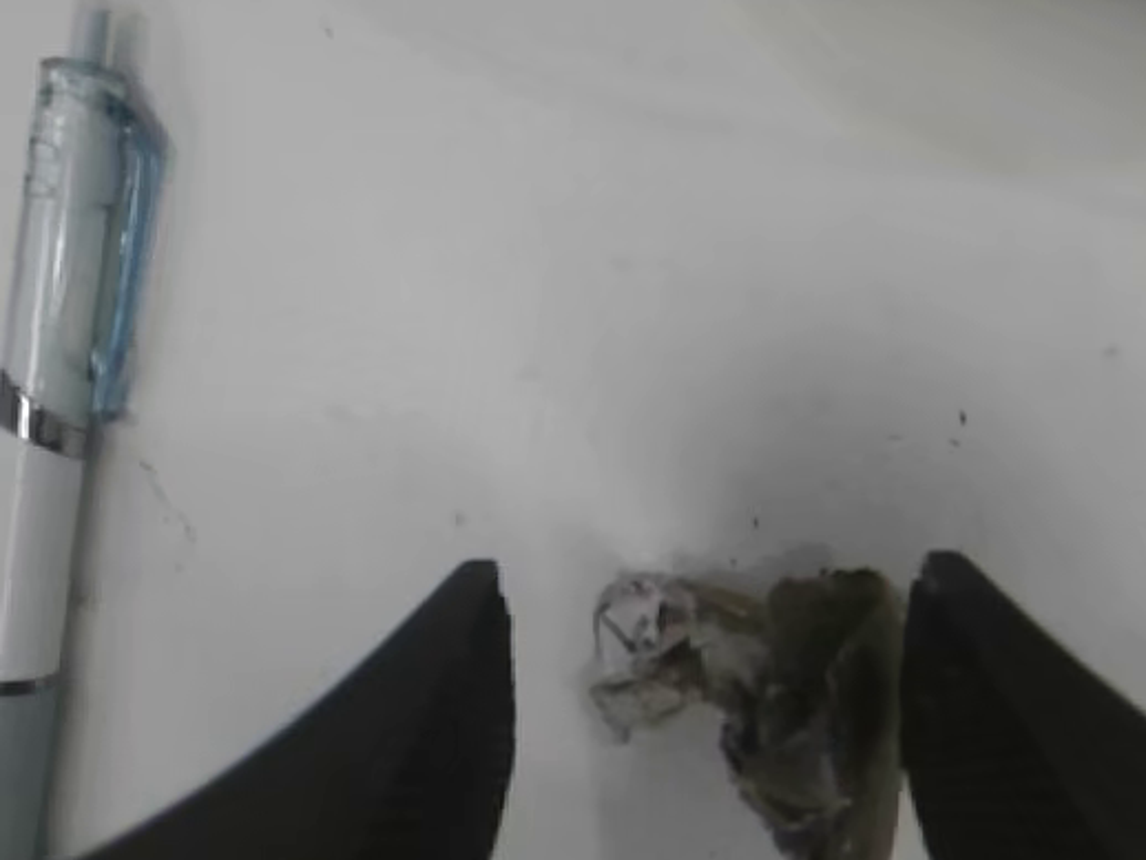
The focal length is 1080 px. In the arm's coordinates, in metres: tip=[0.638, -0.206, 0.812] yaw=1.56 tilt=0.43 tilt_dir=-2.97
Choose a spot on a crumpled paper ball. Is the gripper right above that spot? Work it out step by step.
Crumpled paper ball: pixel (764, 724)
Where the gripper would land: (714, 546)
Offset right in the image ≈ 0.007 m
Offset up in the image ≈ -0.014 m
Image right, in the arm's axes = (cos(yaw), sin(yaw)) = (cos(1.56), sin(1.56)) = (0.011, 1.000)
Image up, in the arm's axes = (-sin(yaw), cos(yaw)) = (-1.000, 0.011)
Move = offset right × image right + offset up × image up = 0.007 × (0.011, 1.000) + (-0.014) × (-1.000, 0.011) = (0.014, 0.007) m
New position = tip + move = (0.638, -0.206) + (0.014, 0.007) = (0.652, -0.199) m
Length of the move = √(0.014² + 0.007²) = 0.016 m
Lined up (within 0.02 m)? 0.016 < 0.02, so yes
